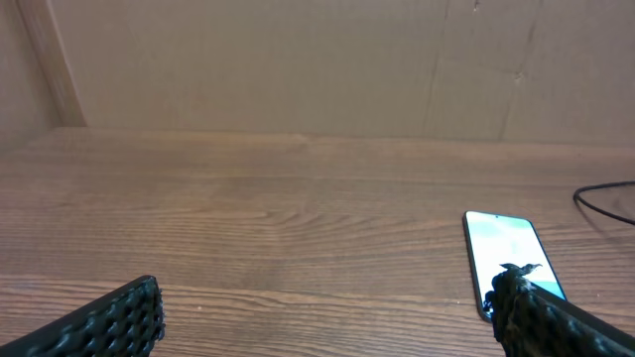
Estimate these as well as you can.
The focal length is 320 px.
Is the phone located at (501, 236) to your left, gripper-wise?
No
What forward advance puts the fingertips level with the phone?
About 223 mm
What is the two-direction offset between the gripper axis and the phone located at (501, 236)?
204 mm right, then 143 mm down
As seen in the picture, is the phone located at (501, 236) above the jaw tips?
Yes
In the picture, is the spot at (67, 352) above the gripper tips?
No
